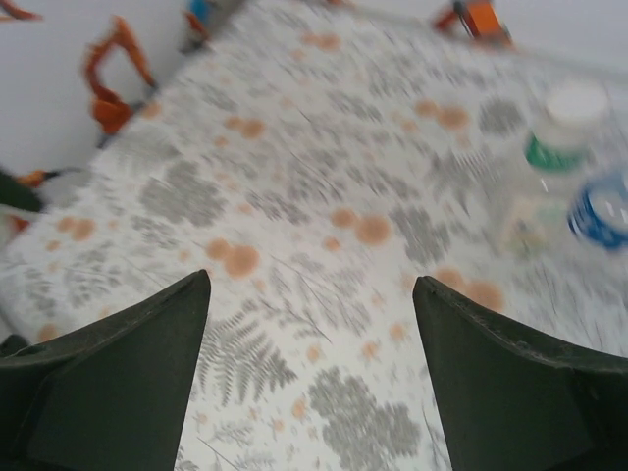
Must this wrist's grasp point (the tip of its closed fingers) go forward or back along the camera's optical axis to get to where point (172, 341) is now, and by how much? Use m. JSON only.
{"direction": "back", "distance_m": 0.038}

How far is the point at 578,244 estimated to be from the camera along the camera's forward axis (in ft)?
1.34

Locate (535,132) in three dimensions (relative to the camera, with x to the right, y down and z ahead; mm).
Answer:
(161, -74, 281)

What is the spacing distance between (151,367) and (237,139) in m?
0.54

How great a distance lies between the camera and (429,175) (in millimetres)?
490

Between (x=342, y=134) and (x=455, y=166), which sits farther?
(x=342, y=134)

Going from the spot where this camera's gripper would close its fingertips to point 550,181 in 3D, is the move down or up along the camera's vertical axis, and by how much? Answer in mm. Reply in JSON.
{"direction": "up", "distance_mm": 61}

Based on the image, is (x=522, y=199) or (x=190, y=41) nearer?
(x=522, y=199)

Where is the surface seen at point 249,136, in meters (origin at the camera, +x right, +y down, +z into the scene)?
(-0.102, -0.150, 0.595)

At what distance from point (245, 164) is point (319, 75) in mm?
192

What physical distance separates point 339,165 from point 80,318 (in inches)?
16.20

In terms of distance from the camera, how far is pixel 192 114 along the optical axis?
65.0 centimetres

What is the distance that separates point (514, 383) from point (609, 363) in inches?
0.66

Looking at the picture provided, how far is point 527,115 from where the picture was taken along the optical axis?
1.619 ft

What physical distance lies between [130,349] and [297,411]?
358 mm

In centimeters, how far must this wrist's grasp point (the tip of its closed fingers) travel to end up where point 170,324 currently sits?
5.7

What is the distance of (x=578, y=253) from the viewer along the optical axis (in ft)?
1.33

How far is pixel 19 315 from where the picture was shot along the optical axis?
55.3 centimetres

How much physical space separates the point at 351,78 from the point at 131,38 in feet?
1.33

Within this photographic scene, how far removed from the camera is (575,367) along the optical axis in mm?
60

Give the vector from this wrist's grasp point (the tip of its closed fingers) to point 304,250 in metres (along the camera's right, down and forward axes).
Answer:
(-0.012, 0.002, 0.337)

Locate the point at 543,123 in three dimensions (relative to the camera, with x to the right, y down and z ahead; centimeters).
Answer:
(15.9, -7.8, 26.8)

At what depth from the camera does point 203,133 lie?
623mm

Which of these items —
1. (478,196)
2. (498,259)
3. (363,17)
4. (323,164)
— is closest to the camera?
(498,259)

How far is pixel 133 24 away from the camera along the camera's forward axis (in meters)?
0.67

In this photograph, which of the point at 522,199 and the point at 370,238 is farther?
the point at 370,238

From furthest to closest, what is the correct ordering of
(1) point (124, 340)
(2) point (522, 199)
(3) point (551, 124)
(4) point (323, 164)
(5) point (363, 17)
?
1. (5) point (363, 17)
2. (4) point (323, 164)
3. (2) point (522, 199)
4. (3) point (551, 124)
5. (1) point (124, 340)
